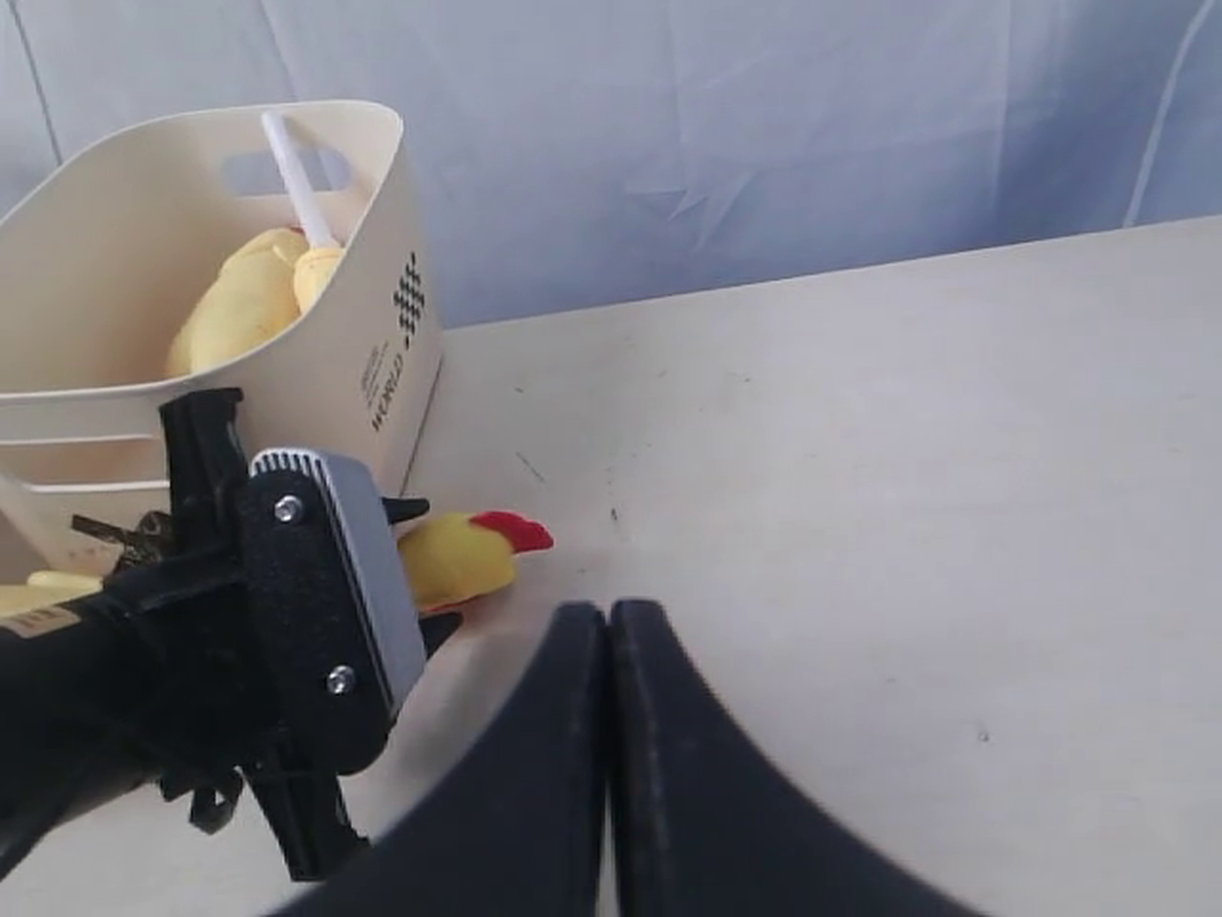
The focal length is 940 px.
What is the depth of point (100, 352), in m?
0.490
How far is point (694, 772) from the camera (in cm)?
7.8
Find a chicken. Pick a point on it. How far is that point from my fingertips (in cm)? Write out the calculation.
Where the fingertips would meet: pixel (603, 668), depth ≈ 12.0 cm
Chicken: pixel (455, 554), depth ≈ 38.4 cm
Forward = object depth - fingertip depth = 38.4 - 12.0 = 26.4 cm
Right of the fingertips ≈ -6.2 cm
Down from the fingertips ≈ 2.4 cm
Total distance = √(forward² + right² + down²) = √(26.4² + (-6.2)² + 2.4²) = 27.2 cm
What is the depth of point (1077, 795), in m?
0.332
